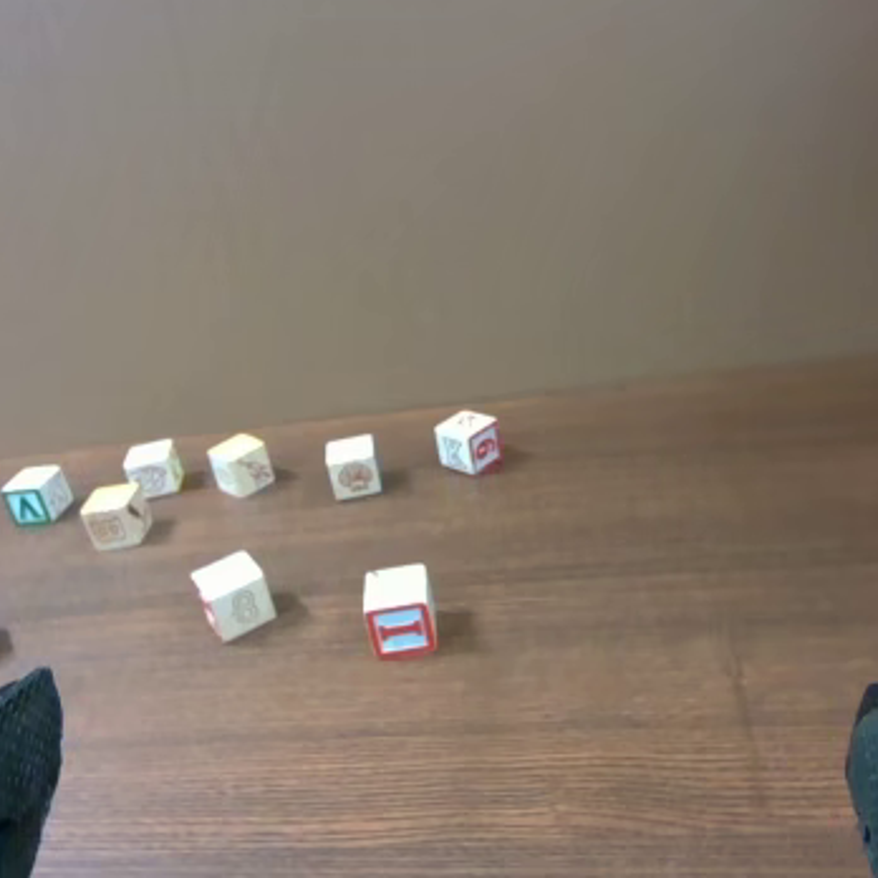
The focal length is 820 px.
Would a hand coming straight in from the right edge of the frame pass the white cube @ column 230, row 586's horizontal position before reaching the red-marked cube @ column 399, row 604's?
no
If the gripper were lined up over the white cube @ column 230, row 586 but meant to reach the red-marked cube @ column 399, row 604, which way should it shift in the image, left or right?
right
